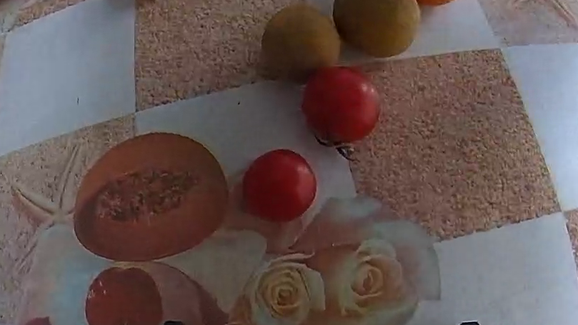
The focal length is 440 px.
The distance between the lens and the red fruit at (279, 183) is 11.5 cm.
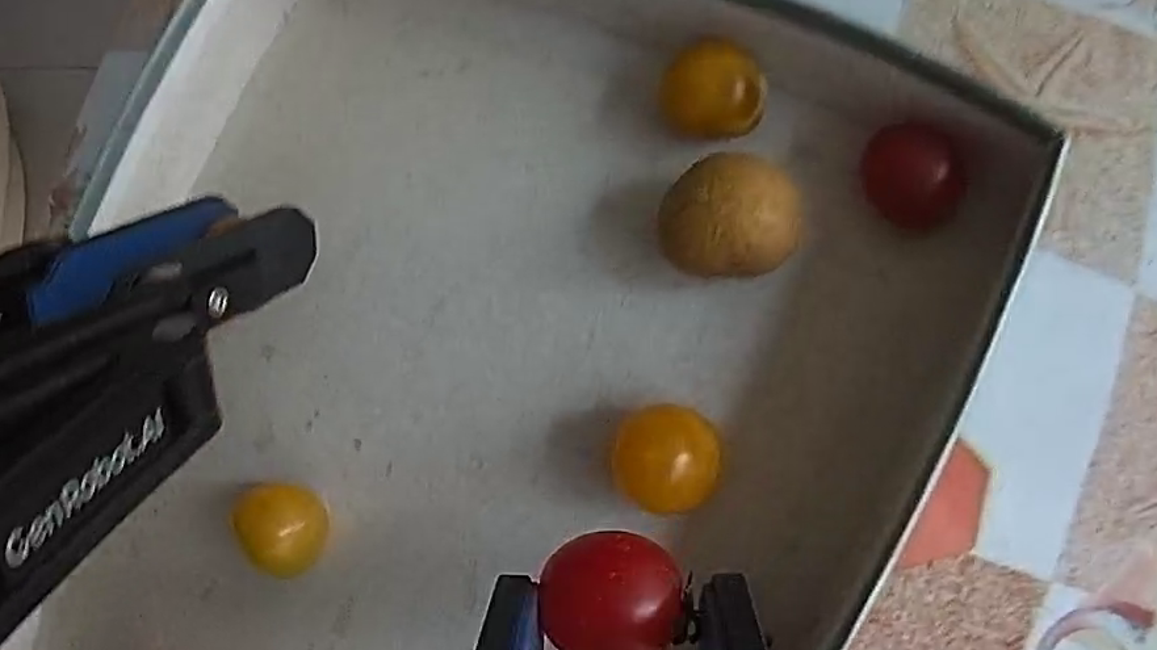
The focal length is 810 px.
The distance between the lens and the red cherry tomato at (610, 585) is 12.3 cm.
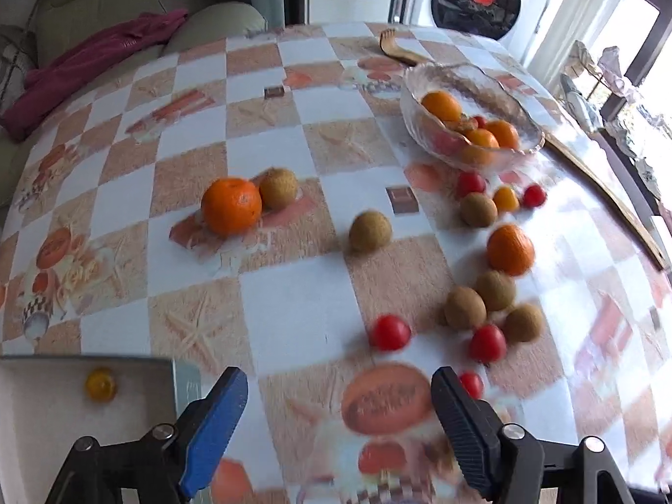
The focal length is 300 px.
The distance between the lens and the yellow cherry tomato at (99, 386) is 12.7 cm.
